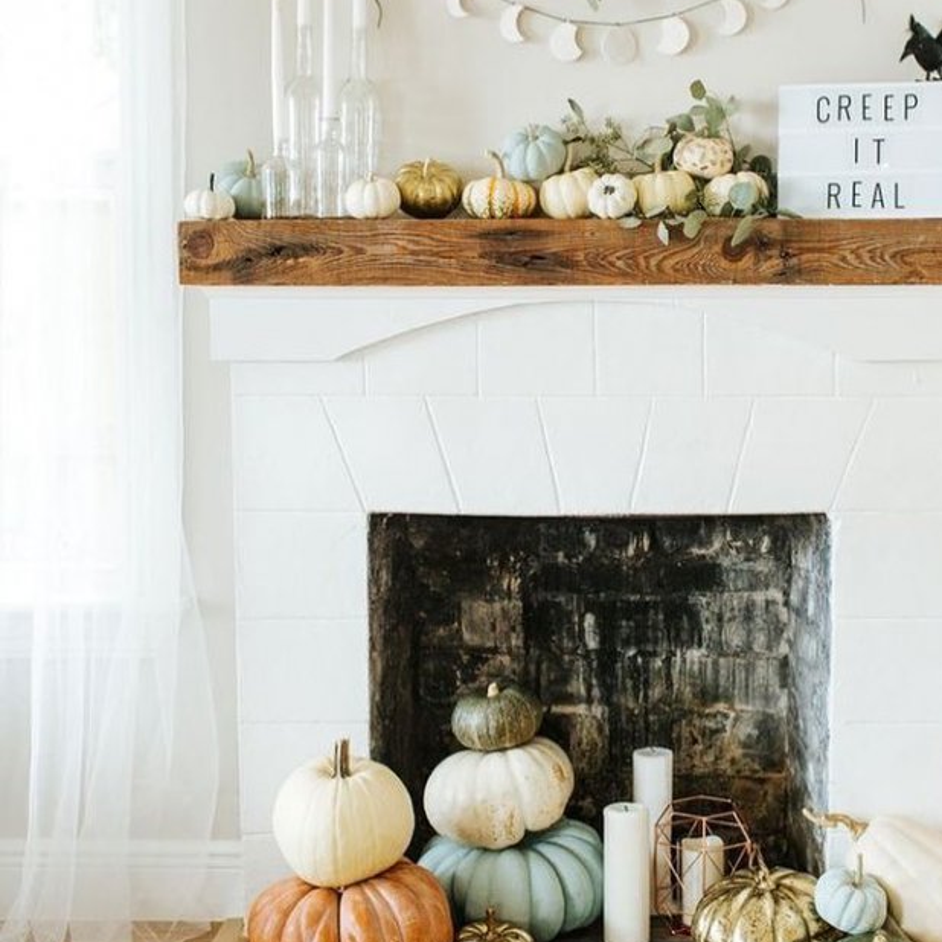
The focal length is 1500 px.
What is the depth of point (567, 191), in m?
2.559
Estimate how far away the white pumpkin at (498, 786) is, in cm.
264.5
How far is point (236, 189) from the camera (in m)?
2.592
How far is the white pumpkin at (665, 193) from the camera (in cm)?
254.3
